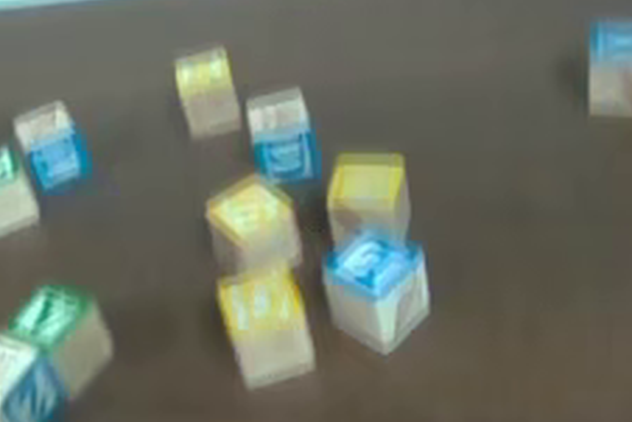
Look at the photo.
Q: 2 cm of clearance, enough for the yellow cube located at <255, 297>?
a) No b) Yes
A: a
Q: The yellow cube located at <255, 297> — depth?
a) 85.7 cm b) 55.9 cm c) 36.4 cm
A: c
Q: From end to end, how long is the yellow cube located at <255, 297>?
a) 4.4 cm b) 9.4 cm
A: a
